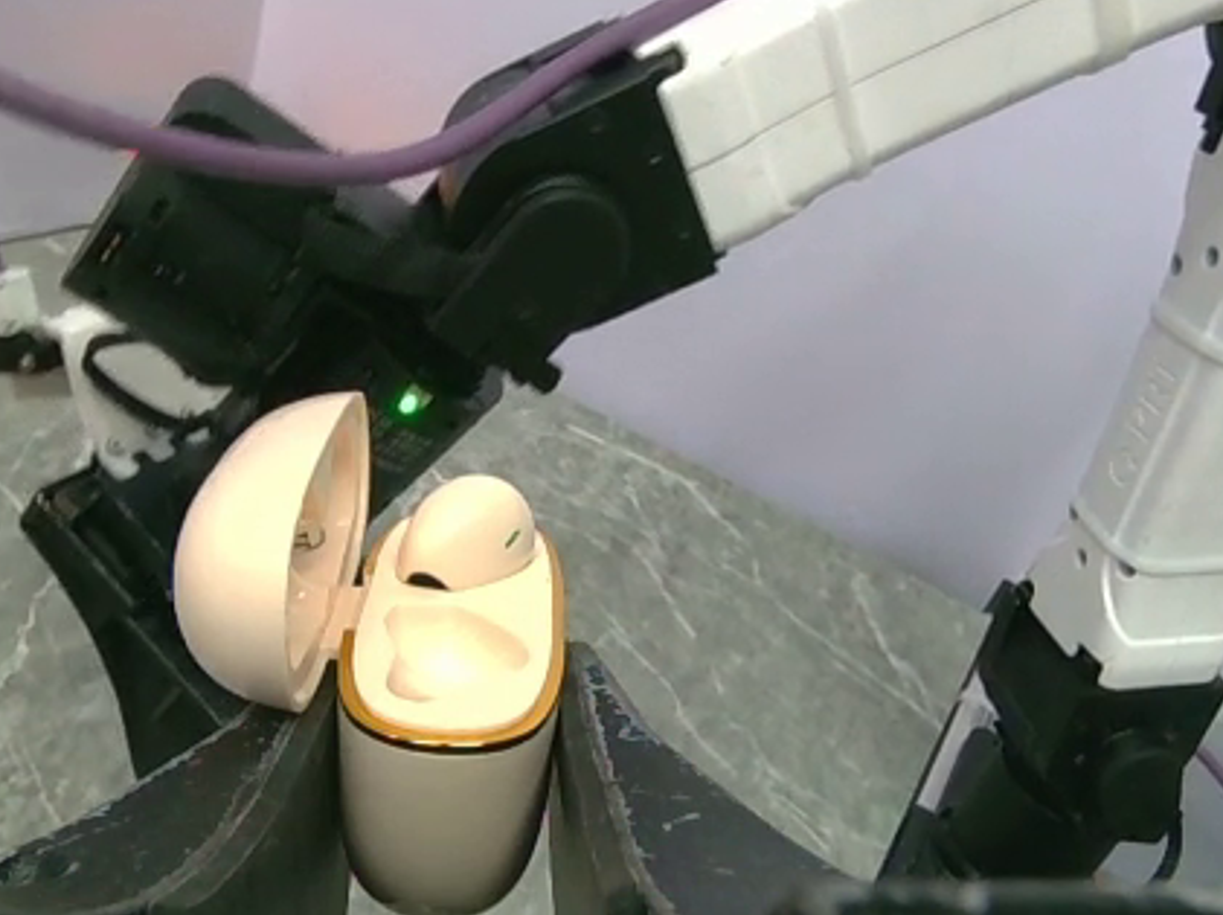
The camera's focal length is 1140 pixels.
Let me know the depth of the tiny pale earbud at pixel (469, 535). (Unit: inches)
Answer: It's roughly 5 inches from the lens.
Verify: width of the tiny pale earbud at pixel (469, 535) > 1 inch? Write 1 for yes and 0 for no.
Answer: 0
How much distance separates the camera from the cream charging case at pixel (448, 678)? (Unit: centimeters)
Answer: That's 11 centimeters.
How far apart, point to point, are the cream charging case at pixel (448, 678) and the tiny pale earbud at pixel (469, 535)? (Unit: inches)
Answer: Straight line: 1 inch.
